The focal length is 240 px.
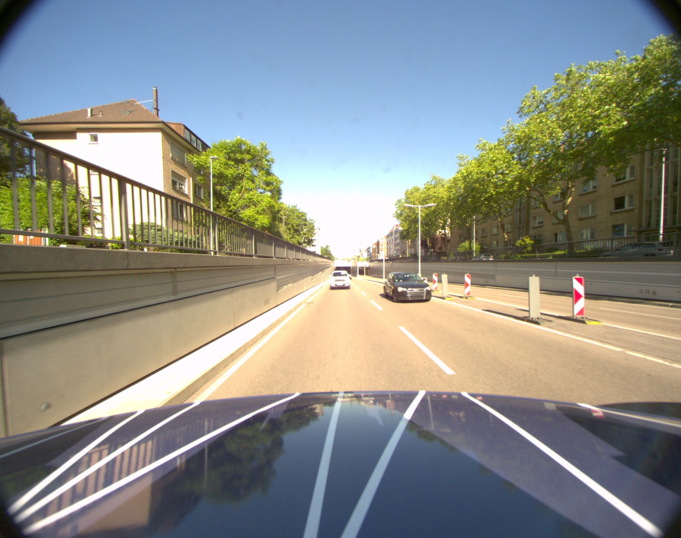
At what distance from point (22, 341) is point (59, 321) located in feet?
0.98

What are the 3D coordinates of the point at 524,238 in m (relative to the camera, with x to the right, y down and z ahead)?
(25.77, -4.66, 33.67)

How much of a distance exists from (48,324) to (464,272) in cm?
3031

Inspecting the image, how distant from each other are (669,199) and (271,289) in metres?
32.9

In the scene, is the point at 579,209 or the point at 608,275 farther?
the point at 579,209

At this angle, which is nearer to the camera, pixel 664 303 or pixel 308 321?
pixel 308 321

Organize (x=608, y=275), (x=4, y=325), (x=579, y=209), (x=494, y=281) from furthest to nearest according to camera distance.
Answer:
(x=579, y=209)
(x=494, y=281)
(x=608, y=275)
(x=4, y=325)

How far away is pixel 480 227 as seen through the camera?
48.1 meters

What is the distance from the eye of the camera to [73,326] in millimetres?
2413

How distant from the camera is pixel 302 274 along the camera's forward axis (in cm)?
1678

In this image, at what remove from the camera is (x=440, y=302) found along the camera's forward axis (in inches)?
452

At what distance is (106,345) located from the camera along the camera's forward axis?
2685 millimetres

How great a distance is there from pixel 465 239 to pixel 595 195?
2755 centimetres

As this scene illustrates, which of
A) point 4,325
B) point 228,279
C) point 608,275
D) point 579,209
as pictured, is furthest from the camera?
point 579,209

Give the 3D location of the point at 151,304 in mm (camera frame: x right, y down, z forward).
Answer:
(-2704, 469, 3403)

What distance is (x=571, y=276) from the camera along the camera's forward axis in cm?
1473

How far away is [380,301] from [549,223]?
33192mm

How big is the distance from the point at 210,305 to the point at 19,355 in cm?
281

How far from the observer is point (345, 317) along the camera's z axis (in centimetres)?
878

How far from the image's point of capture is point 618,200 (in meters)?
25.7

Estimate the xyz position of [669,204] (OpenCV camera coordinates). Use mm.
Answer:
(27584, -5648, 20139)

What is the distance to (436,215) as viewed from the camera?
47.3 metres

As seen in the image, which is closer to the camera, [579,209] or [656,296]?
[656,296]
